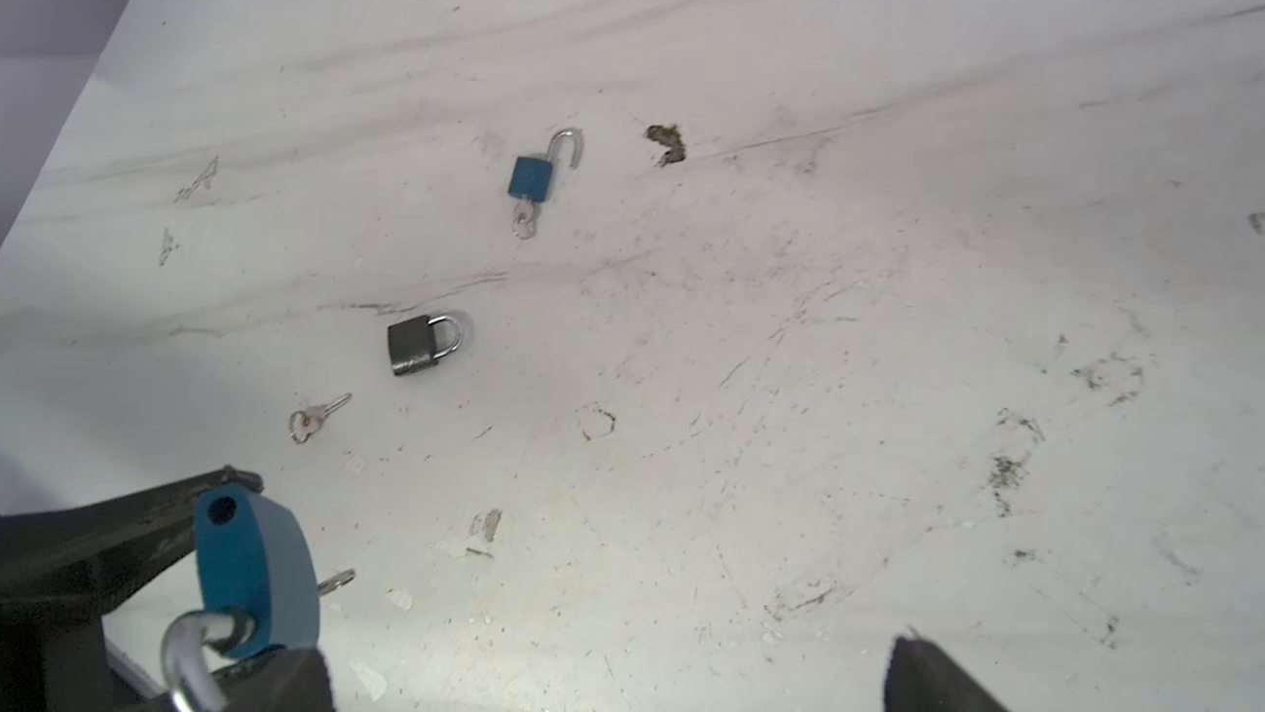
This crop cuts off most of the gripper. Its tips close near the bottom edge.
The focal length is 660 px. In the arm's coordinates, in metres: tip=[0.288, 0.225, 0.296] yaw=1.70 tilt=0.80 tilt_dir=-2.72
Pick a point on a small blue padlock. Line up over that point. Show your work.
Small blue padlock: at (530, 182)
Where the gripper would land: (741, 554)
Offset right in the image ≈ -0.120 m
Offset up in the image ≈ 0.213 m
Image right, in the arm's axes = (cos(yaw), sin(yaw)) = (cos(1.70), sin(1.70)) = (-0.129, 0.992)
Image up, in the arm's axes = (-sin(yaw), cos(yaw)) = (-0.992, -0.129)
Move = offset right · image right + offset up · image up = -0.120 · (-0.129, 0.992) + 0.213 · (-0.992, -0.129) = (-0.196, -0.147) m
Goal = tip + move = (0.288, 0.225) + (-0.196, -0.147) = (0.092, 0.078) m
Length of the move = √((-0.196)² + (-0.147)²) = 0.245 m
Lined up before moving (within 0.02 m)? 0.245 ≥ 0.02, so no
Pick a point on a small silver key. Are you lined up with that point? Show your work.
Small silver key: at (310, 417)
Where the gripper would land: (741, 554)
Offset right in the image ≈ -0.279 m
Offset up in the image ≈ 0.079 m
Image right, in the arm's axes = (cos(yaw), sin(yaw)) = (cos(1.70), sin(1.70)) = (-0.129, 0.992)
Image up, in the arm's axes = (-sin(yaw), cos(yaw)) = (-0.992, -0.129)
Move = offset right · image right + offset up · image up = -0.279 · (-0.129, 0.992) + 0.079 · (-0.992, -0.129) = (-0.042, -0.287) m
Goal = tip + move = (0.288, 0.225) + (-0.042, -0.287) = (0.246, -0.062) m
Length of the move = √((-0.042)² + (-0.287)²) = 0.290 m
Lined up (within 0.02 m)? 0.290 ≥ 0.02, so no
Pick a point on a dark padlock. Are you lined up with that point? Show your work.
Dark padlock: at (413, 336)
Where the gripper would land: (741, 554)
Offset right in the image ≈ -0.198 m
Offset up in the image ≈ 0.123 m
Image right, in the arm's axes = (cos(yaw), sin(yaw)) = (cos(1.70), sin(1.70)) = (-0.129, 0.992)
Image up, in the arm's axes = (-sin(yaw), cos(yaw)) = (-0.992, -0.129)
Move = offset right · image right + offset up · image up = -0.198 · (-0.129, 0.992) + 0.123 · (-0.992, -0.129) = (-0.096, -0.212) m
Goal = tip + move = (0.288, 0.225) + (-0.096, -0.212) = (0.192, 0.013) m
Length of the move = √((-0.096)² + (-0.212)²) = 0.233 m
Lined up (within 0.02 m)? 0.233 ≥ 0.02, so no
